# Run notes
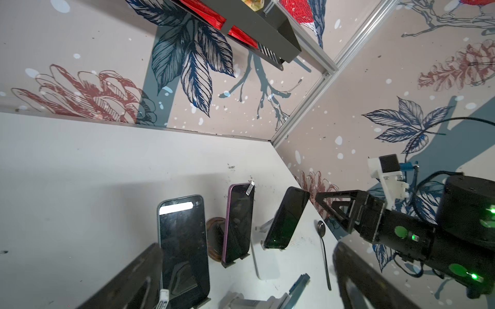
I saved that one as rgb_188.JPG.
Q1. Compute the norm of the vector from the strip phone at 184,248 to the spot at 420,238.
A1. Around 33.3 cm.

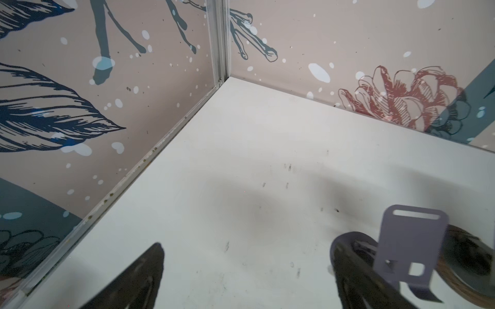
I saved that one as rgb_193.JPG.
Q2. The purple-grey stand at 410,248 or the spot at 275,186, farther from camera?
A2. That would be the spot at 275,186.

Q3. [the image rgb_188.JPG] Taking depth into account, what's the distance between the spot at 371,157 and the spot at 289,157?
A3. Just about 35.5 cm.

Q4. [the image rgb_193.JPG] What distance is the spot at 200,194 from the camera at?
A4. Estimated at 28.7 cm.

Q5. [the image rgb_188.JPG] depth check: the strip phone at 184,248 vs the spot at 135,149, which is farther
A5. The more distant is the spot at 135,149.

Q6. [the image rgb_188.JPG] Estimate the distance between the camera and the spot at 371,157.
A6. About 64.3 cm from the camera.

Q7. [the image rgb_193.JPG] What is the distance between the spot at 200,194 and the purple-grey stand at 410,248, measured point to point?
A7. They're about 26.6 cm apart.

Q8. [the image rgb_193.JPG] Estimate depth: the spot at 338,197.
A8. About 29.1 cm.

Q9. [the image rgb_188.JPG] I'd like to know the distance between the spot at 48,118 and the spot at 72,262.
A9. 29.6 cm or so.

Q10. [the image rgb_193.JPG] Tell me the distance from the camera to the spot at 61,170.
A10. It's about 25.1 cm away.

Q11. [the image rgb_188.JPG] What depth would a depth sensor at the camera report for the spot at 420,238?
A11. Close to 24.2 cm.

